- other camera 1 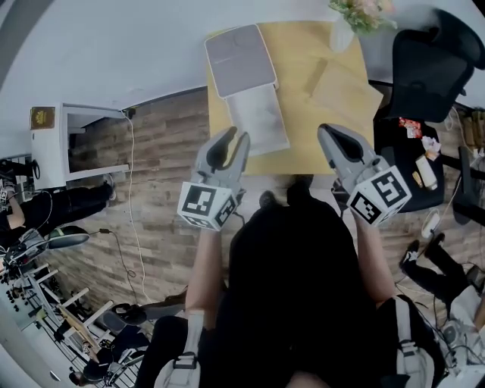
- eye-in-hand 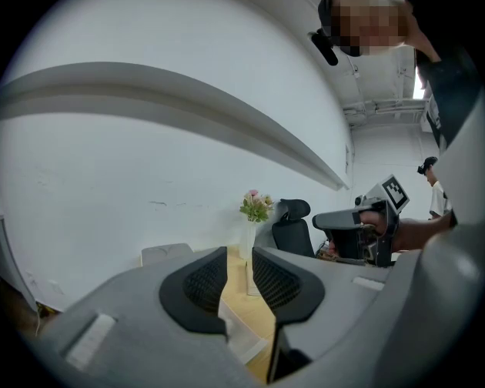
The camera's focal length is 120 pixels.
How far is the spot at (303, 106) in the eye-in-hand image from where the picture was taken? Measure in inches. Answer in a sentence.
From the lens, the spot at (303, 106) in the eye-in-hand image is about 29.4 inches away.
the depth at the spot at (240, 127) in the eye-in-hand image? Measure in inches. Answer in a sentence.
The scene depth at the spot at (240, 127) in the eye-in-hand image is 25.3 inches.
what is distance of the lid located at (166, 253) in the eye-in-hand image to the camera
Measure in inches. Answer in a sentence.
The range from the camera to the lid located at (166, 253) in the eye-in-hand image is 15.0 inches.
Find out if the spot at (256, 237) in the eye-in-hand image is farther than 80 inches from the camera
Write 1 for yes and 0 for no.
0
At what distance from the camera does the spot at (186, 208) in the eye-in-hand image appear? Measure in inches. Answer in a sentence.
From the lens, the spot at (186, 208) in the eye-in-hand image is about 21.0 inches away.
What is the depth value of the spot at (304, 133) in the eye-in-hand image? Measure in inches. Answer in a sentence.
The scene depth at the spot at (304, 133) in the eye-in-hand image is 30.1 inches.
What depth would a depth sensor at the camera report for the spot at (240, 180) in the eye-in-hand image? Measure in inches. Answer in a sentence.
Looking through the camera, the spot at (240, 180) in the eye-in-hand image is about 27.2 inches away.
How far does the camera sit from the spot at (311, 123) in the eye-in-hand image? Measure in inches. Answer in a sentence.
Seen from the camera, the spot at (311, 123) in the eye-in-hand image lies at a depth of 32.9 inches.
